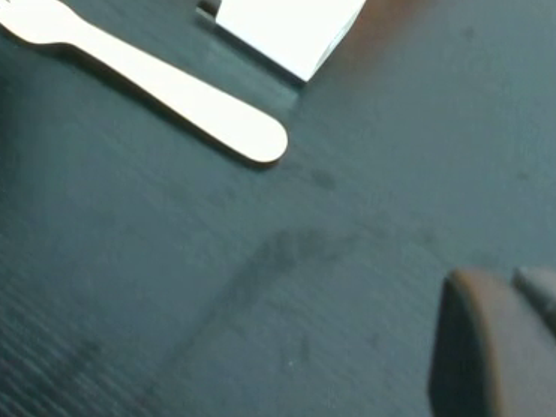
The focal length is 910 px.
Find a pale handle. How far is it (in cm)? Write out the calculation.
Location: (252, 132)
Endpoints: (73, 38), (283, 150)
Apparent size = √((283 - 73)² + (150 - 38)²) = 238 px
Physical size ≈ 10.5 cm
Depth = focal length · physical size / apparent size = 910 · 10.5 / 238 = 40.1 cm
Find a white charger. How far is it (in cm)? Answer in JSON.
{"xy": [285, 5], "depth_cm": 40.8}
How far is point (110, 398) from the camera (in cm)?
32.6
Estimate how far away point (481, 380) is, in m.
0.10
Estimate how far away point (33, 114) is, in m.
0.39
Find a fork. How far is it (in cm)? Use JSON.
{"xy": [32, 15], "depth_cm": 40.9}
